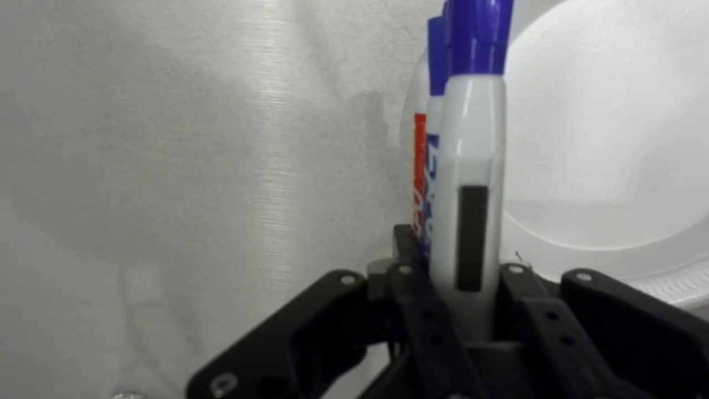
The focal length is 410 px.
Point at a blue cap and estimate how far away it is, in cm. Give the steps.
Pixel: (478, 17)
Edge pixels: (450, 37), (508, 37)
Apparent span = 508 - 450 = 58 px
Real span ≈ 1.5 cm
Distance = focal length · real span / apparent span = 410 · 1.5 / 58 = 10.6 cm
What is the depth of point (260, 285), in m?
0.316
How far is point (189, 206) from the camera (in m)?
0.303
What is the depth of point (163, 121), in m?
0.281
